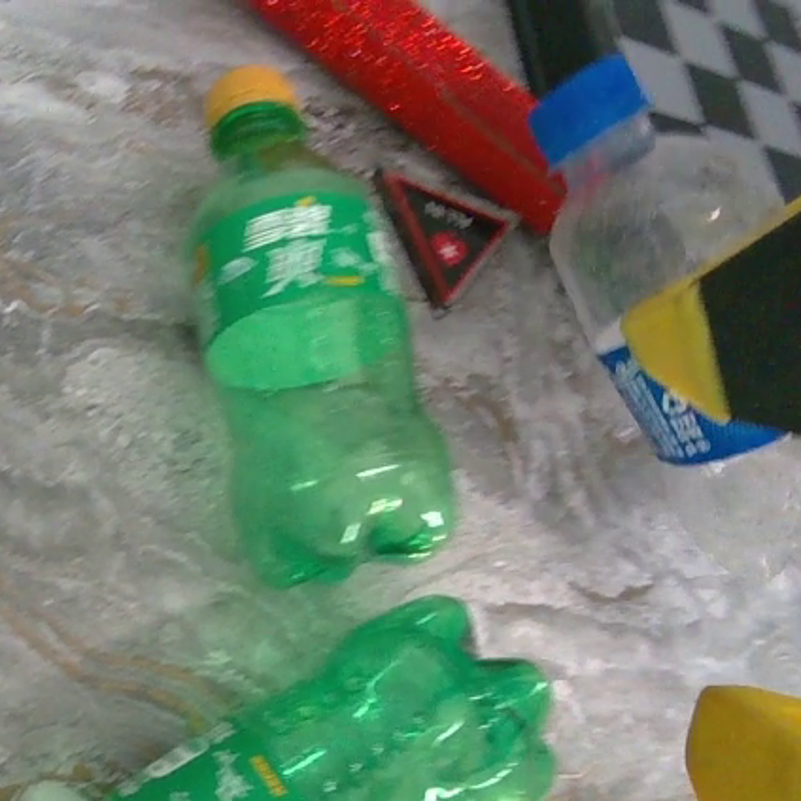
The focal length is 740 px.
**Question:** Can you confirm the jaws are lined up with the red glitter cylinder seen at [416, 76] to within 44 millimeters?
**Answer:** no

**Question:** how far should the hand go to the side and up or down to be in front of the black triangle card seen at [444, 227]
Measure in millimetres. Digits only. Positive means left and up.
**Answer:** (-53, +26)

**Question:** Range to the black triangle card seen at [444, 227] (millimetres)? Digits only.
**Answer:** 295

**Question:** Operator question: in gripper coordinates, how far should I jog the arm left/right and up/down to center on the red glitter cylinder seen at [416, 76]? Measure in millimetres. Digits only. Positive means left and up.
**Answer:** (-40, +81)

